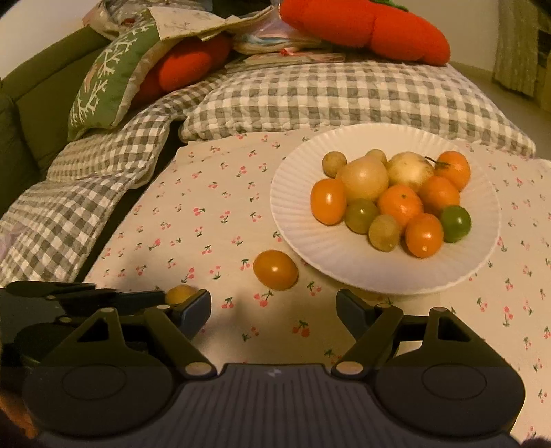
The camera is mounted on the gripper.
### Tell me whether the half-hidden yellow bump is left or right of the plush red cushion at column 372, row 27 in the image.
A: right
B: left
B: left

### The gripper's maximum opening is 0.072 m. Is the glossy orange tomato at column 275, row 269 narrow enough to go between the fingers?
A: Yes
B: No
A: Yes

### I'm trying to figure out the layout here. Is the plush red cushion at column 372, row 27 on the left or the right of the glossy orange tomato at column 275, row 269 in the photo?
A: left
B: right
B: right

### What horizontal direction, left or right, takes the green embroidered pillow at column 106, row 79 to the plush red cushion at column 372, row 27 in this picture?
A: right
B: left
A: right

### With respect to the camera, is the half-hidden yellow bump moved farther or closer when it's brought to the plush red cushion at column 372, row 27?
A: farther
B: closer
A: farther

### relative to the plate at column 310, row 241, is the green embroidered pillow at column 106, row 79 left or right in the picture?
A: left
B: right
A: left

